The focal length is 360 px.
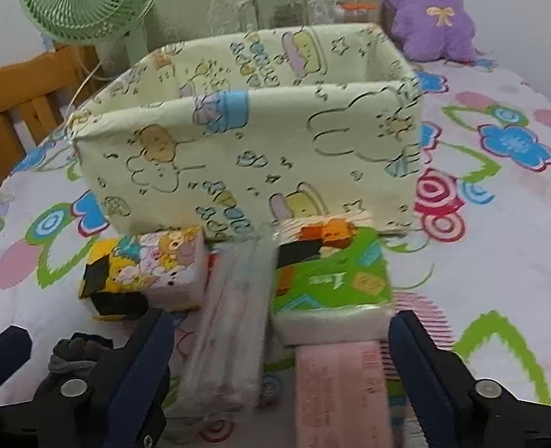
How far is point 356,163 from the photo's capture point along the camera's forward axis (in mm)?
179

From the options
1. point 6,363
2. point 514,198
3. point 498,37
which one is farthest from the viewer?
point 498,37

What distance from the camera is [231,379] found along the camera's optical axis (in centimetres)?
13.0

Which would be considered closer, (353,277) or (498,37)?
(353,277)

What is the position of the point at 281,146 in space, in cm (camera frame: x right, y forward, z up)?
(0.3, 17.7, 3.8)

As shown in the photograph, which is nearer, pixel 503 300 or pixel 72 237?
pixel 503 300

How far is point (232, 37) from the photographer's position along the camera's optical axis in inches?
10.87

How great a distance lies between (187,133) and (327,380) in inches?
5.29

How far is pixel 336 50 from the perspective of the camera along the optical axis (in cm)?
27.2

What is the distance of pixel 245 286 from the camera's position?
0.169 m

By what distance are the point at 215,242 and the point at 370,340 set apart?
0.118 metres

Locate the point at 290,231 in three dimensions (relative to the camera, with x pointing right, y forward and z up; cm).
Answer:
(0.8, 19.4, -0.4)

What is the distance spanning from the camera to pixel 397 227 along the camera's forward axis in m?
0.203

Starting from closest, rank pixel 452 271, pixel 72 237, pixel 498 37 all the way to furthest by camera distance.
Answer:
1. pixel 452 271
2. pixel 72 237
3. pixel 498 37

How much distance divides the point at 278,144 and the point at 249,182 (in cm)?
2.9

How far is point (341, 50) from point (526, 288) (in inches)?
8.88

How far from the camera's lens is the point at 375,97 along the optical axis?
6.00 inches

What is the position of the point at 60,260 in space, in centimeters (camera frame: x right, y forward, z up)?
(-16.6, 24.3, -2.8)

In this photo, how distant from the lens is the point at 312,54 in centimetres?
27.6

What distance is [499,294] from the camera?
168mm

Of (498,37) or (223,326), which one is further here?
(498,37)

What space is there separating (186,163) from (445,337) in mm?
161

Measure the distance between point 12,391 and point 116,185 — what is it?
145mm
